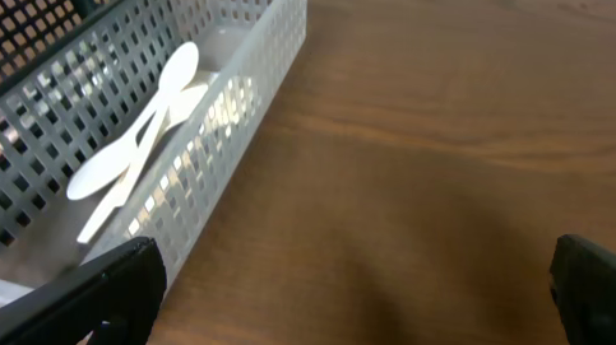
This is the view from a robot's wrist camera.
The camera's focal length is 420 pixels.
Q: Quick one: is the white spoon at pixel (105, 166) leftward of the tool tip? Yes or no?
A: Yes
Q: Forward gap along the tool axis between gripper tips and the white spoon at pixel (105, 166)? Roughly is fine. Write numbers in words.
A: Eighteen centimetres
